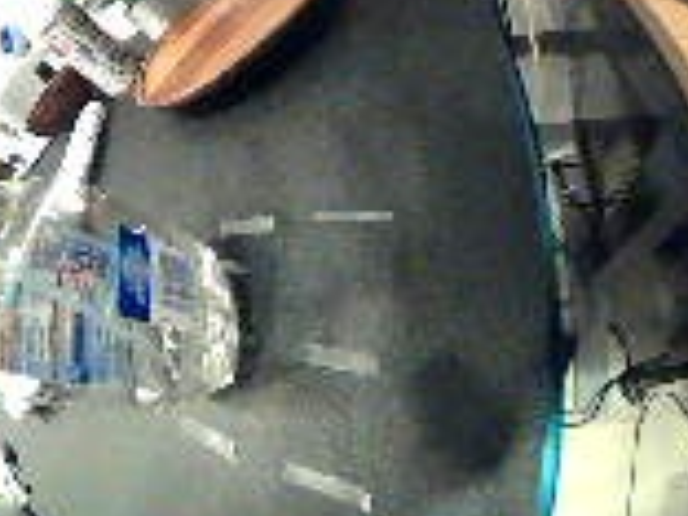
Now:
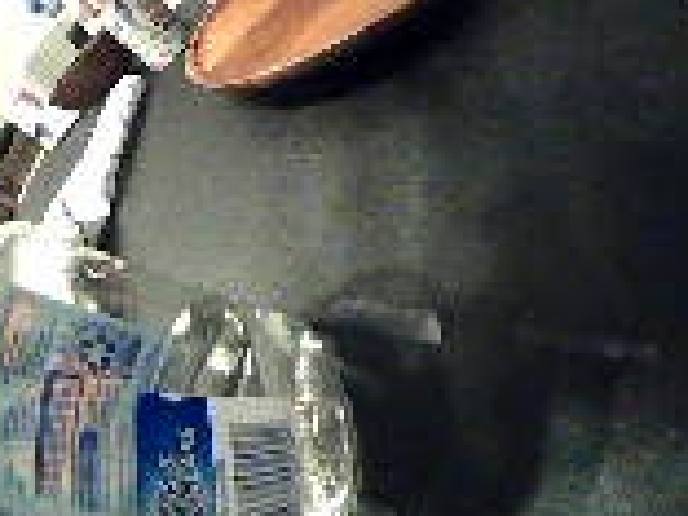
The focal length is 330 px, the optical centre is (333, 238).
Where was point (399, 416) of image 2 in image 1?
[261, 277]
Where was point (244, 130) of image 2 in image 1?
[180, 133]
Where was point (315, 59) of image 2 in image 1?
[214, 79]
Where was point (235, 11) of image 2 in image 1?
[171, 44]
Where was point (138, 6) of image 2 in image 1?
[97, 47]
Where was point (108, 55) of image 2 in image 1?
[72, 87]
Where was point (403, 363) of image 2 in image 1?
[263, 247]
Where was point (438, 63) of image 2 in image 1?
[298, 71]
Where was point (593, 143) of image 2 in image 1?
[380, 102]
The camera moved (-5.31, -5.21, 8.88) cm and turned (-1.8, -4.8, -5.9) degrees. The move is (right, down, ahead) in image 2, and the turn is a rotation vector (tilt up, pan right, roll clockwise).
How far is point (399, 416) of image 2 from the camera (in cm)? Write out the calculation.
In image 1: (261, 277)
Lens distortion: too large to triangulate
Estimated depth ≈ 11.3 cm
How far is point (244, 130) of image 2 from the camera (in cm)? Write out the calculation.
In image 1: (180, 133)
Lens distortion: too large to triangulate
Estimated depth ≈ 23.1 cm
